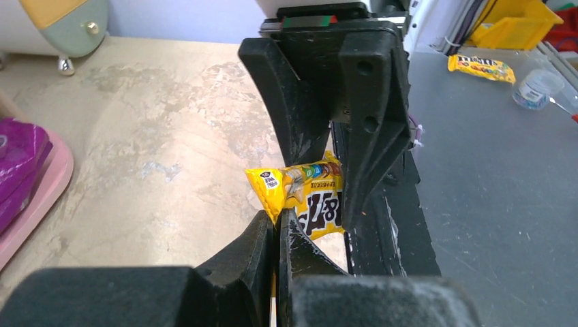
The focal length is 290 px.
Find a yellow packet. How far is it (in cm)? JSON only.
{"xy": [488, 68], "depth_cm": 62.3}
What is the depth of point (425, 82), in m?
0.605
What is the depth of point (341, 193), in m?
0.185
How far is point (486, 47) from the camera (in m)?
0.702
